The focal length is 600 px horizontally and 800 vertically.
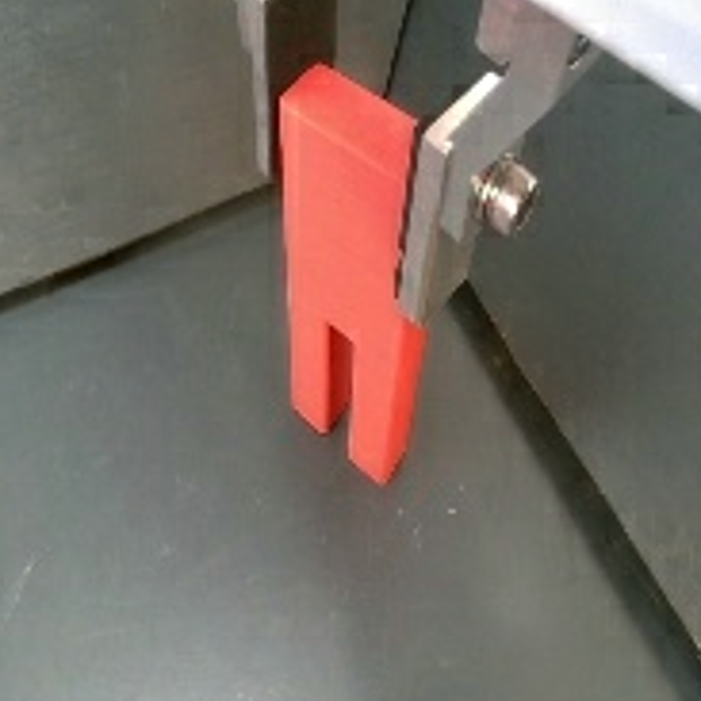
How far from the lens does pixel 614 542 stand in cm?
19.9

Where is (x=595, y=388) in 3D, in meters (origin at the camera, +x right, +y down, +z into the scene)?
(0.079, 0.009, 0.199)

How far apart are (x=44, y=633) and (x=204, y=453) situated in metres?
0.065

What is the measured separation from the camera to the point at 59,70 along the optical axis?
22.8cm

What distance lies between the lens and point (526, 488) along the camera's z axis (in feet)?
0.680

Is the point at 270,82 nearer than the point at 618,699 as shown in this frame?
Yes

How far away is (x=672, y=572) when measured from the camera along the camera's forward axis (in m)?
0.178

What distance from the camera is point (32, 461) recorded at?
206 mm

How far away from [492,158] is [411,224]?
0.020 metres

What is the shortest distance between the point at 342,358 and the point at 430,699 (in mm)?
81

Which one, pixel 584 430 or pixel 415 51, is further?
pixel 415 51

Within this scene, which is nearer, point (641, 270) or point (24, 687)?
point (24, 687)

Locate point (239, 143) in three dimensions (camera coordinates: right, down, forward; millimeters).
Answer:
(-48, -67, 255)

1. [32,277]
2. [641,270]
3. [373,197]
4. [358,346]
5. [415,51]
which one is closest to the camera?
[373,197]

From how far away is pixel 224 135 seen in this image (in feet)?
0.829

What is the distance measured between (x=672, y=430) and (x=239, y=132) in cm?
18.3

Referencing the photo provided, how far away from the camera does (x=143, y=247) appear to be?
25.5cm

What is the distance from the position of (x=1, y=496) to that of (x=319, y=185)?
5.60 inches

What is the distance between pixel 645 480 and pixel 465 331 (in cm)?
7.7

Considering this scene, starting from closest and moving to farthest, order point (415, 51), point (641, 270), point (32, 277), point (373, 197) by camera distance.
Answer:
point (373, 197) → point (641, 270) → point (32, 277) → point (415, 51)

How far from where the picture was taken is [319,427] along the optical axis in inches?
8.33

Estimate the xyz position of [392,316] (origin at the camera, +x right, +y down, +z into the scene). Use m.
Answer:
(0.010, -0.007, 0.152)

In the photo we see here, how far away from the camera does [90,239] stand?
0.786ft
